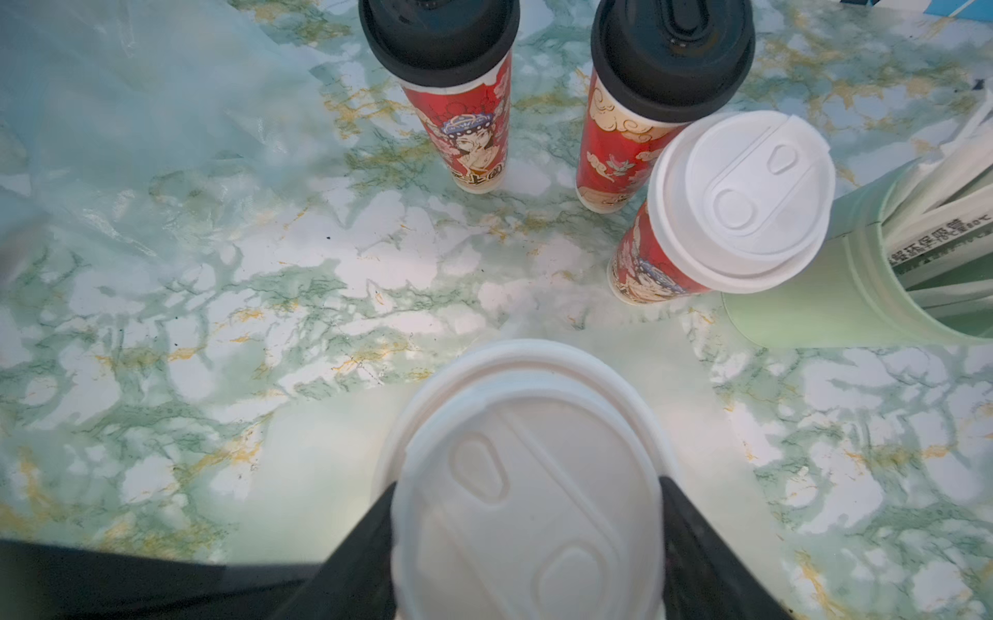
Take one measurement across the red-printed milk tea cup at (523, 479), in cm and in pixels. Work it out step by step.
Actual size ≈ 7.8 cm
Opposite edges: (376, 479), (659, 479)
Apparent size = 659 - 376 = 283 px
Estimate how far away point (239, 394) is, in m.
0.322
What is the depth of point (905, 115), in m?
0.378
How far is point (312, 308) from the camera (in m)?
0.335
